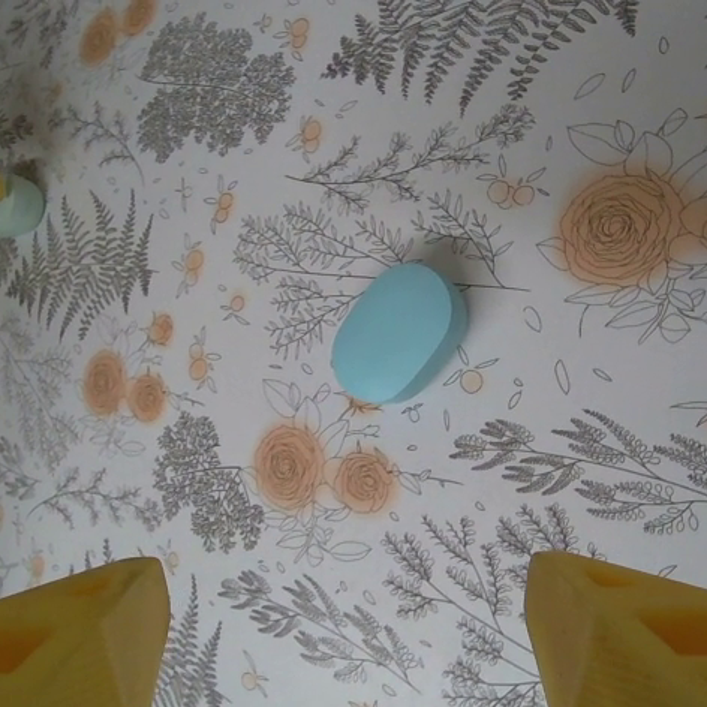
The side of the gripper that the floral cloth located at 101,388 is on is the left.
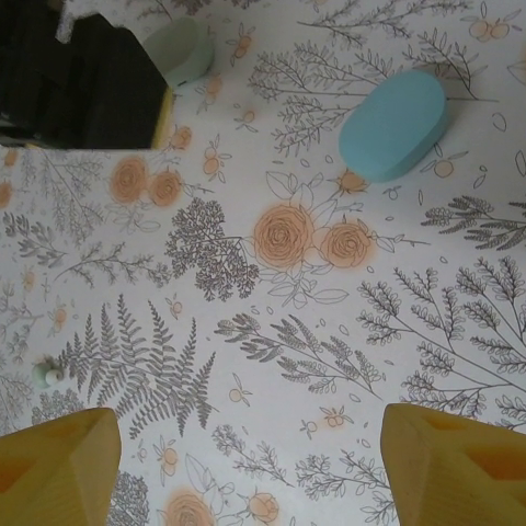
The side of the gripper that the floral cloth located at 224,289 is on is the left.
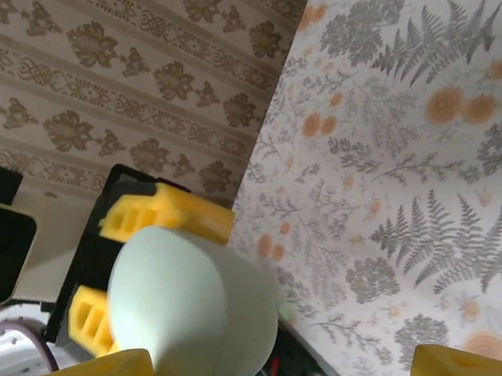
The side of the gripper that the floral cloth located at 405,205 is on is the right.
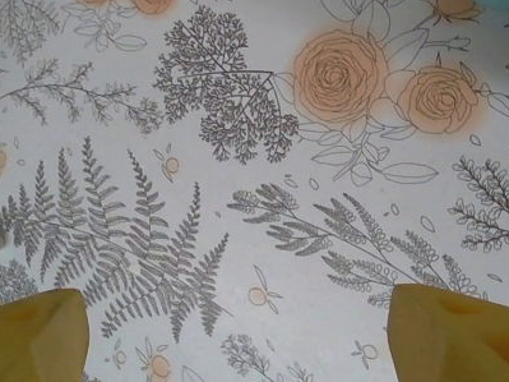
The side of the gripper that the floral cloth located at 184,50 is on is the left.
